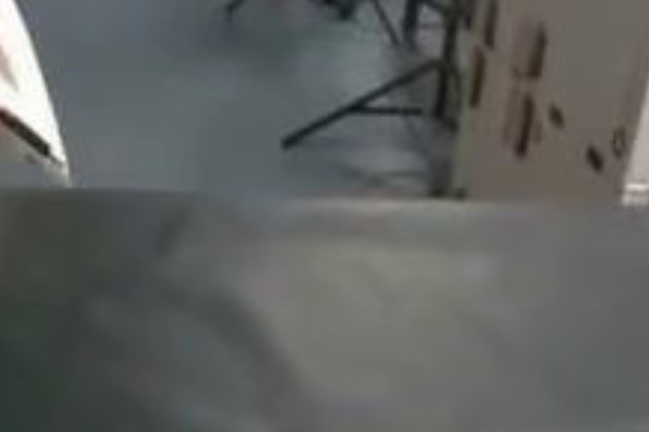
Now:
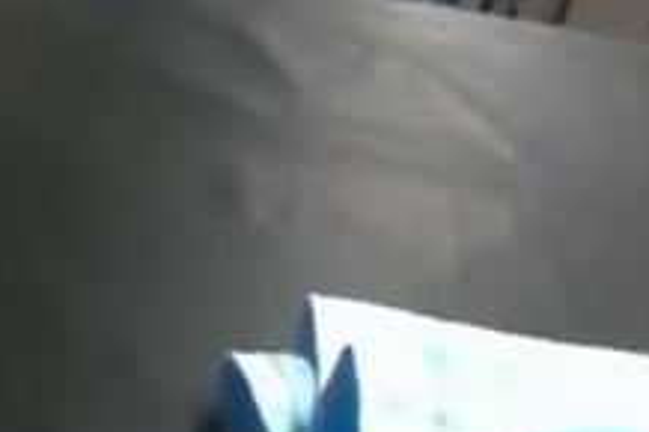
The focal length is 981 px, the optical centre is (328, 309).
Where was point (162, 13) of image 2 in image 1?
[138, 310]
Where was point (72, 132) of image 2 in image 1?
out of view
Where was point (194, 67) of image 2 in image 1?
[191, 402]
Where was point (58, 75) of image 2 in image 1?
out of view
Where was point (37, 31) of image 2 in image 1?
out of view
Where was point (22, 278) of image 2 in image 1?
out of view
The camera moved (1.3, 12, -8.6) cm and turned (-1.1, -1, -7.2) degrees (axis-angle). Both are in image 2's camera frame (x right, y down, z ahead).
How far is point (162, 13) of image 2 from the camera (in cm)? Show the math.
In image 1: (138, 310)
Lens distortion: small
Corrected for the turn = (138, 310) rotated by (1.1, 1, 7.2) degrees = (158, 269)
Shift in y = 269 - 13 = 256 px
Pixels from centre = 269 - 309 = -40 px
Depth = (focal length * move down - pixels from centre * move ahead) / shift = (981 * 12 - (-40) * (-8.6)) / 256 = (11772 - 344) / 256 = 11428 / 256 = 44.6 cm
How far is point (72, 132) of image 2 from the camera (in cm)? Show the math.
In image 1: out of view, so can't triangulate
Estimated depth ~ 35.4 cm
